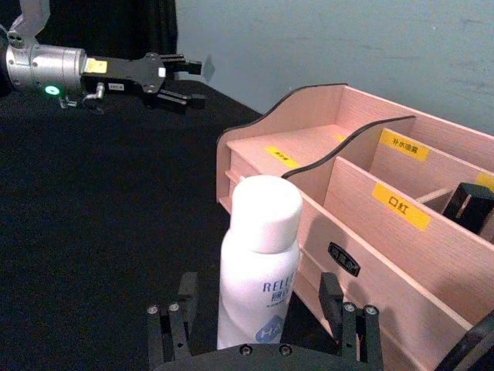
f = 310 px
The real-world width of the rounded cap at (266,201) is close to 3 centimetres.
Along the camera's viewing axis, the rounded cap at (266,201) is 14 centimetres out.
